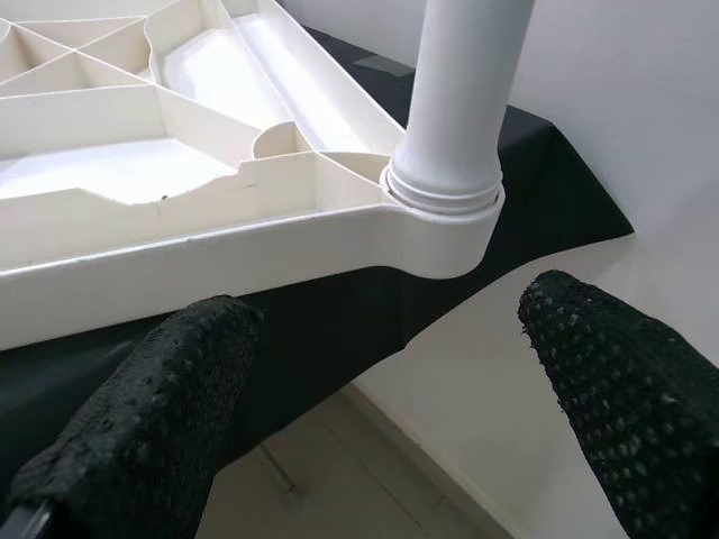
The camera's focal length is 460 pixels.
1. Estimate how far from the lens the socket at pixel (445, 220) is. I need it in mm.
around 198 mm
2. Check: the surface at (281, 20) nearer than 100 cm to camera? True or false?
true
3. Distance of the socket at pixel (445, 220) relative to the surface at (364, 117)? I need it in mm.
around 126 mm
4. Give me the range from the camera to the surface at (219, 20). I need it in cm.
around 46.3 cm
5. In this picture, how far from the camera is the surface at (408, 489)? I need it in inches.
around 33.3 in
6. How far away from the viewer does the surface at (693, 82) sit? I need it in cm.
around 30.3 cm
